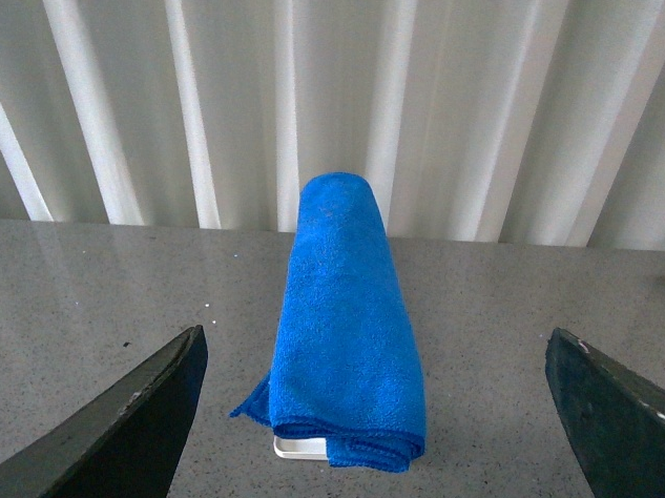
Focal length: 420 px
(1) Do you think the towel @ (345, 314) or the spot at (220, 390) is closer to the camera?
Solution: the towel @ (345, 314)
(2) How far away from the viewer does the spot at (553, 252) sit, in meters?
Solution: about 0.717 meters
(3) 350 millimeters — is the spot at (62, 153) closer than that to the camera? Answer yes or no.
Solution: no
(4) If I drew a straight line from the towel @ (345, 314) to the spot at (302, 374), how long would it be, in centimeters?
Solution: about 6.5 centimeters
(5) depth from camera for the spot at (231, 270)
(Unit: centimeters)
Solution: about 62.2 centimeters
